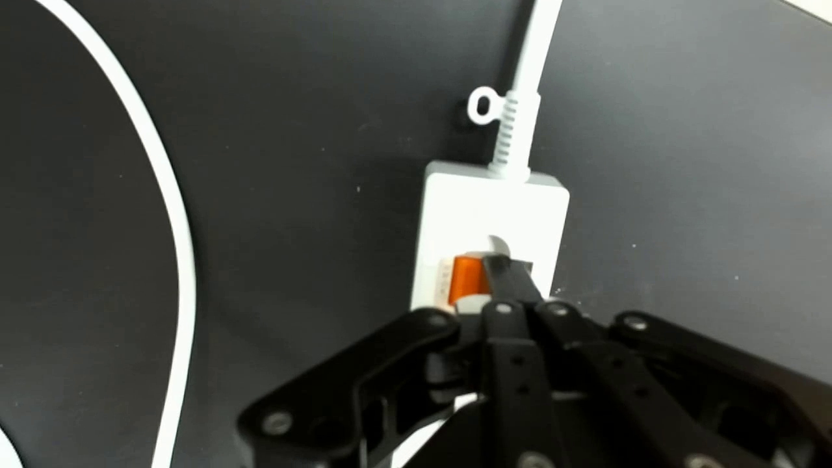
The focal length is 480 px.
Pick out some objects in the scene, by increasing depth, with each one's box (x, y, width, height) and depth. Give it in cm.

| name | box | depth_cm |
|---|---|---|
| white power strip | [411, 161, 158, 150] | 16.8 |
| white cable | [467, 0, 95, 182] | 16.9 |
| white cable | [36, 0, 160, 468] | 20.3 |

